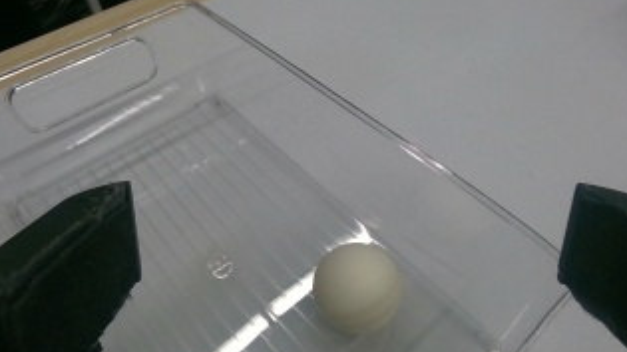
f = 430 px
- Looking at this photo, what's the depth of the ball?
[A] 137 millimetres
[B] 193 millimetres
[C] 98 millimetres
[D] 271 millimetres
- [B] 193 millimetres
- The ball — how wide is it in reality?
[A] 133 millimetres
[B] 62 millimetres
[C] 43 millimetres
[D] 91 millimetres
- [C] 43 millimetres
